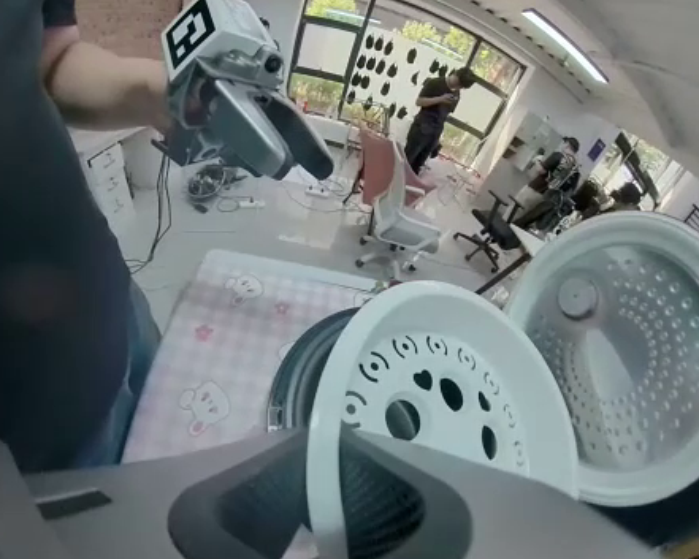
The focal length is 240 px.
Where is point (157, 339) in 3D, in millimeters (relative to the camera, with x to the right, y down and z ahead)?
(-379, 110, 380)

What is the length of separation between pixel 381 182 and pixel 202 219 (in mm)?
1517

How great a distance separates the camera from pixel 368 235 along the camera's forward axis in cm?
227.5

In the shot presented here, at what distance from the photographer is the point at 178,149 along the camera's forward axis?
0.191 meters

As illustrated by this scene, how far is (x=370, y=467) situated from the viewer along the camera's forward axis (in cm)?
7.2

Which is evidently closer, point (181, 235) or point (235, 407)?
point (235, 407)

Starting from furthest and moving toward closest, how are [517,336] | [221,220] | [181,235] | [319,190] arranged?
[319,190] > [221,220] > [181,235] > [517,336]

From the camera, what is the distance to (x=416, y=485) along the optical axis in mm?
56

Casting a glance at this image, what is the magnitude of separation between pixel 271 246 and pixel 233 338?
1.523 m

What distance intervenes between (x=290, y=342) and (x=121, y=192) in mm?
2060

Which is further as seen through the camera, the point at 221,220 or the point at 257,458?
the point at 221,220

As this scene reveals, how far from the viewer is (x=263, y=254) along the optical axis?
1.767 meters

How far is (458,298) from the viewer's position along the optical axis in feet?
0.544

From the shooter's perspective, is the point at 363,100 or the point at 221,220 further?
the point at 363,100

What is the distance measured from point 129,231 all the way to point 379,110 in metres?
3.995

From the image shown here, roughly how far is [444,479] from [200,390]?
422 millimetres

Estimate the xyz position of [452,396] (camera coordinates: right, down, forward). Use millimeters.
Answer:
(74, 81, 150)

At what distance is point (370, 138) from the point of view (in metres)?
1.823

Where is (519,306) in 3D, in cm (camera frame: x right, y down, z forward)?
(21.1, 2.8, 26.5)

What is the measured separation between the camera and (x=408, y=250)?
6.912 feet

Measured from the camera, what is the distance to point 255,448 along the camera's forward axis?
7.2 centimetres

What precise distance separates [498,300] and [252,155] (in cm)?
251.9

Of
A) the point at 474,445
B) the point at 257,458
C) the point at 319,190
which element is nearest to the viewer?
the point at 257,458
